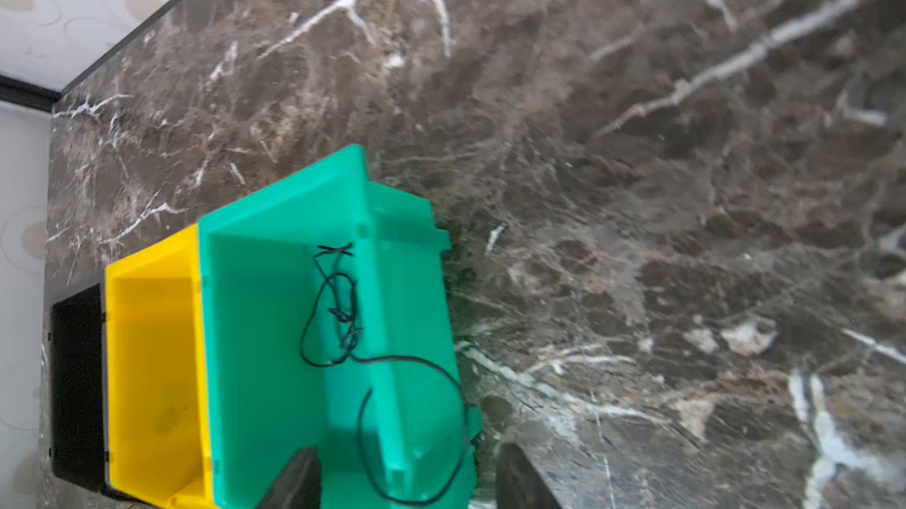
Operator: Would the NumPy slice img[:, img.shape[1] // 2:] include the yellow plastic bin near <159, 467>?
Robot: no
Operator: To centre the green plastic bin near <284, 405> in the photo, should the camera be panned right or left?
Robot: left
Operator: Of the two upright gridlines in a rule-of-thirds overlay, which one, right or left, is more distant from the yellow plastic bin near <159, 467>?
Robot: right
